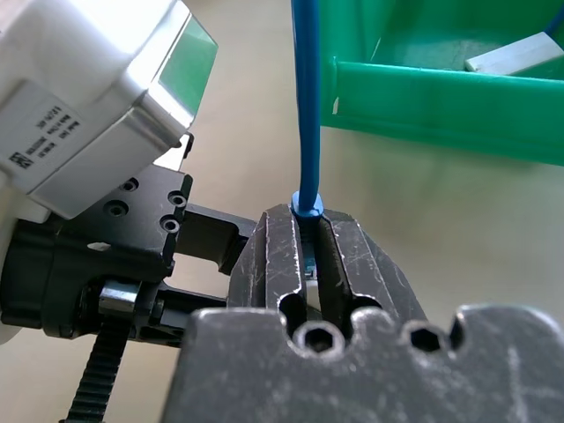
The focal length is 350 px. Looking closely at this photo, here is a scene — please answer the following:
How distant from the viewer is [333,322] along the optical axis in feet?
0.23

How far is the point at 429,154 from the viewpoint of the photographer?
0.525 ft

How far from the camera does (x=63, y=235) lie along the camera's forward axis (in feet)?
0.27

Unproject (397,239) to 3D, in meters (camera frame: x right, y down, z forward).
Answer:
(0.050, 0.013, 0.146)

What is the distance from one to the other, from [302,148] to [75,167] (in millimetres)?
47

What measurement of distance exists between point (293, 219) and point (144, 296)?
0.156 ft

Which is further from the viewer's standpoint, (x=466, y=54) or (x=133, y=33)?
(x=466, y=54)

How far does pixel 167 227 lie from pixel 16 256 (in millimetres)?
36

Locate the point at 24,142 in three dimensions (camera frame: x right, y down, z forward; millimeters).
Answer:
(-46, -12, 62)

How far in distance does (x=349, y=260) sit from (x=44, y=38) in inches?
2.59

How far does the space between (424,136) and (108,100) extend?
0.434ft

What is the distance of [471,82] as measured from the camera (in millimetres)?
125

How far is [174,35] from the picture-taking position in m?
0.07

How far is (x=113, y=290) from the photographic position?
0.09m

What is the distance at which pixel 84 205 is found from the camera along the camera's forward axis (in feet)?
0.24

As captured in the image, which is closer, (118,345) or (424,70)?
(118,345)

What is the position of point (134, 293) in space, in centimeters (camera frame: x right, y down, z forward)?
(-3.8, 2.3, 9.3)

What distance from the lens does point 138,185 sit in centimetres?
9.8

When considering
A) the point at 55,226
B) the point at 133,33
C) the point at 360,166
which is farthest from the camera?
the point at 360,166

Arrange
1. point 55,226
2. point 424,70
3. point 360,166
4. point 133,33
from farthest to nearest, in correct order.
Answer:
point 360,166, point 424,70, point 55,226, point 133,33

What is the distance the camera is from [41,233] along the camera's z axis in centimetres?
8.2

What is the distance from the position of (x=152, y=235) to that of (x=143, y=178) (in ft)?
0.06

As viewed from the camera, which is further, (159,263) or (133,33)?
(159,263)
